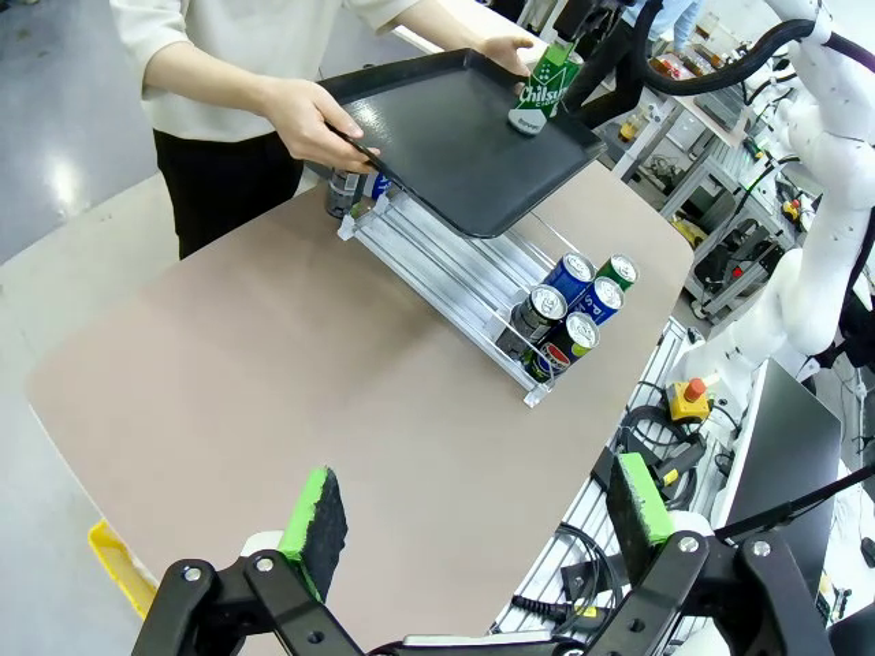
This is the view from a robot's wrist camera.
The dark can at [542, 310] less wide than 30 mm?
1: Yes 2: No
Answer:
2: No
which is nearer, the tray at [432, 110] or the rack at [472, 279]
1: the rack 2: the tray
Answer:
2: the tray
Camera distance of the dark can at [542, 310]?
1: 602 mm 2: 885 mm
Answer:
1: 602 mm
